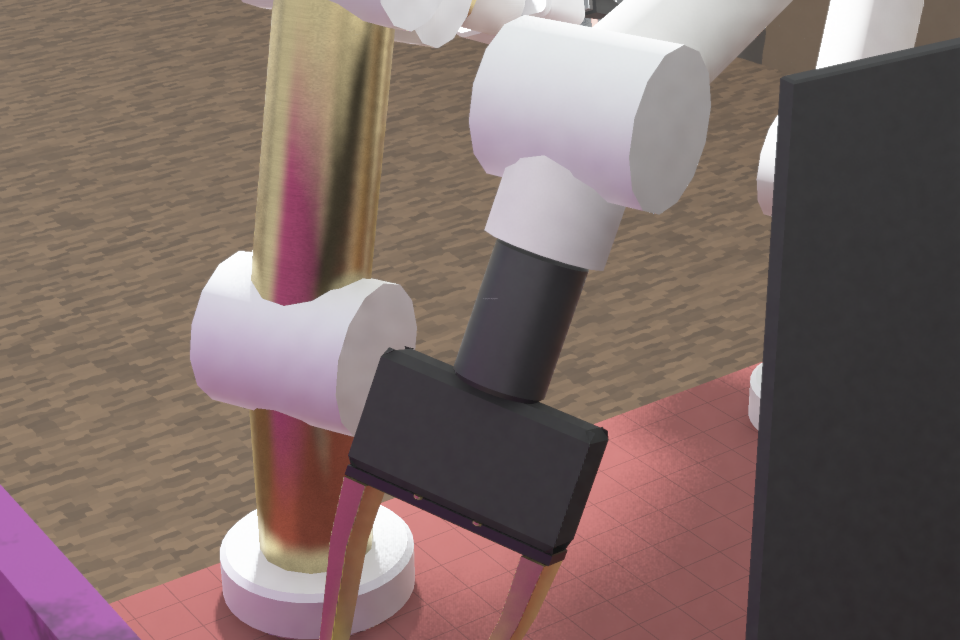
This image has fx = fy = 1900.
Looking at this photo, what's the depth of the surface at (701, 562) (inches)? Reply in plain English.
Around 49.5 in.
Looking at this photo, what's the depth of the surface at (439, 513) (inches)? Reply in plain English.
Around 37.3 in.
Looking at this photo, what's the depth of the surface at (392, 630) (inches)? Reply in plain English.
Around 47.0 in.
